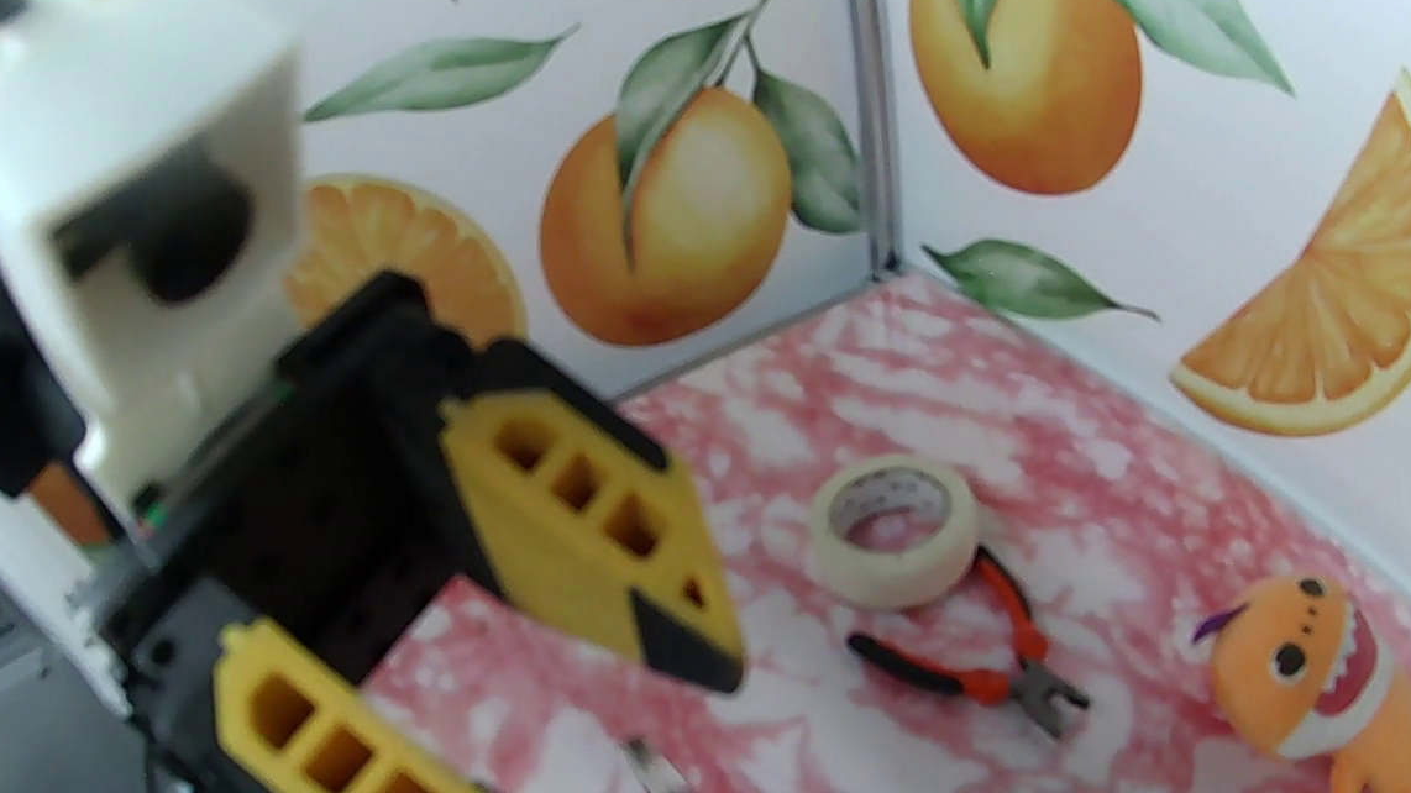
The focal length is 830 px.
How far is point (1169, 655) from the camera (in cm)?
44.8
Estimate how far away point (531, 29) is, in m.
0.623
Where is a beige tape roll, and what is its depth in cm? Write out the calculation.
Pixel: (884, 484)
Edge pixels: (811, 532), (979, 532)
Span in the image = 979 - 811 = 168 px
Physical span ~ 11.3 cm
Distance = focal length * physical span / span in the image = 830 * 11.3 / 168 = 55.8 cm
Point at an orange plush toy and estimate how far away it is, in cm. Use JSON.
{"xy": [1306, 682], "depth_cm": 32.5}
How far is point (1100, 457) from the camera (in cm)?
59.7
